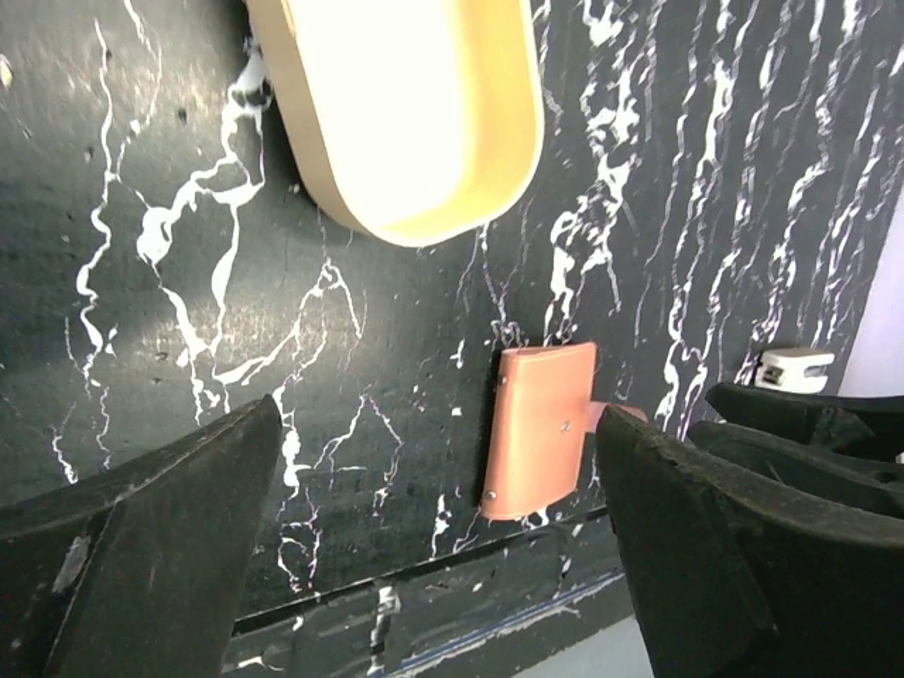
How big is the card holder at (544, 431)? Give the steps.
True size ≈ 10.5 cm
Opposite edges: (536, 512), (558, 347)
Size in the image = √((558 − 536)² + (512 − 347)²) = 166 px
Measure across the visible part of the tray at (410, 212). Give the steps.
True size ≈ 10.7 cm
Opposite edges: (284, 123), (543, 123)
Size in the image = 543 − 284 = 259 px
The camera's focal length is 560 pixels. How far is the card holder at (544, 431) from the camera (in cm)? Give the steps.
Depth = focal length × true size ÷ size in the image = 560 × 10.5 ÷ 166 = 35.4 cm
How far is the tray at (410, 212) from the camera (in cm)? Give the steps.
Depth = focal length × true size ÷ size in the image = 560 × 10.7 ÷ 259 = 23.1 cm
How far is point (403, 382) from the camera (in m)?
0.288
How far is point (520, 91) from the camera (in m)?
0.237
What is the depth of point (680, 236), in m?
0.394
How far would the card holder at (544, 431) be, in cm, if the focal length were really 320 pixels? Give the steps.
Depth = focal length × true size ÷ size in the image = 320 × 10.5 ÷ 166 = 20.2 cm
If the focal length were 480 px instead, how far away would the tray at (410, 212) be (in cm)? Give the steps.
Depth = focal length × true size ÷ size in the image = 480 × 10.7 ÷ 259 = 19.8 cm
